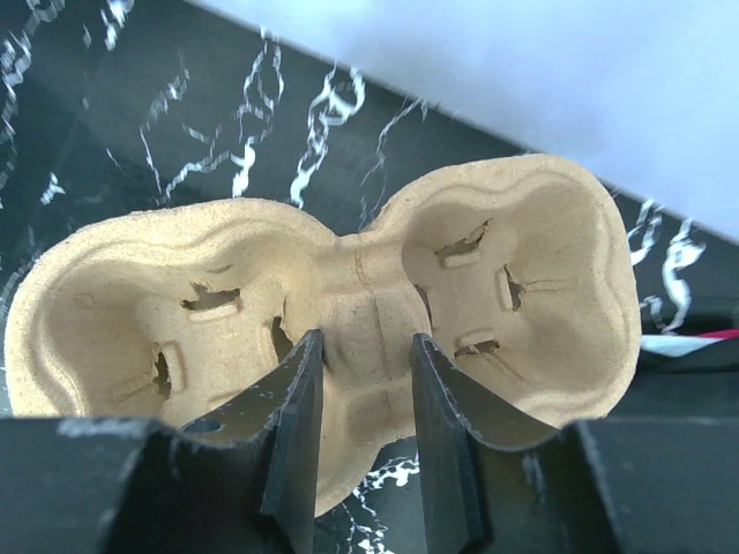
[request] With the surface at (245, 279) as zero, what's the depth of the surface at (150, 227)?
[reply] about -3.5 cm
